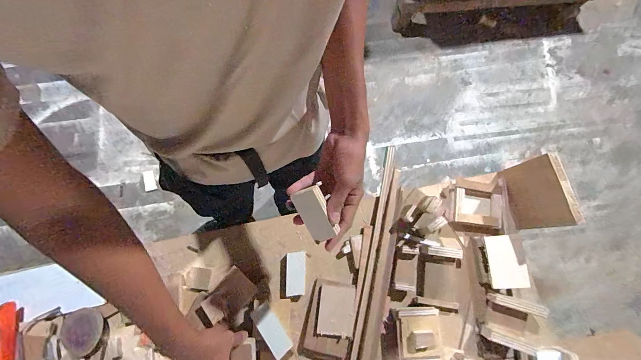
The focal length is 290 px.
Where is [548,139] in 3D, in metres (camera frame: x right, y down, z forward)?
(1.210, -0.215, 1.524)

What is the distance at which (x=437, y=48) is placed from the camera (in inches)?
67.47

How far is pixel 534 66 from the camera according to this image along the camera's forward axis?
162.4 centimetres

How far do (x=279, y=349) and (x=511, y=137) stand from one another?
1610 millimetres

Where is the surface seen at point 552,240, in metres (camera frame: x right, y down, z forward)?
(1.198, 0.315, 1.484)

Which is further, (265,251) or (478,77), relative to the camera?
(478,77)

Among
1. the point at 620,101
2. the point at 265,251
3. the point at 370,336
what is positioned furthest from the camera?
the point at 620,101

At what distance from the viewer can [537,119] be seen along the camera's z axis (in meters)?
1.542

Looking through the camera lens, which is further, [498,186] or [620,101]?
[620,101]

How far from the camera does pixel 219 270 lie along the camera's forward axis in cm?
58.3

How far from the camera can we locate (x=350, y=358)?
53.3 cm

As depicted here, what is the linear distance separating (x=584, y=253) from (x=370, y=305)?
1462mm

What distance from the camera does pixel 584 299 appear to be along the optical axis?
136.9 centimetres

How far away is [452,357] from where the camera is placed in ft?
1.778

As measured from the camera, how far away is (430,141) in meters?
1.522

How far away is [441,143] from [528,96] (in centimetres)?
57.6

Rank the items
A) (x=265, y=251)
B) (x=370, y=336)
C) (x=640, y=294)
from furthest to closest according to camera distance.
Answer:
(x=640, y=294)
(x=265, y=251)
(x=370, y=336)

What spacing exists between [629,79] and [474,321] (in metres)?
1.890

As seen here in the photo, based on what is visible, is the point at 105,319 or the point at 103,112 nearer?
the point at 105,319

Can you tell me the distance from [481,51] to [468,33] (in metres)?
0.154

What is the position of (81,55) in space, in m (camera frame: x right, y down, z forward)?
(-0.167, -0.087, 0.200)

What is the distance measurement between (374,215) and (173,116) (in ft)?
1.425

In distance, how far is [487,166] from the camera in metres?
1.500
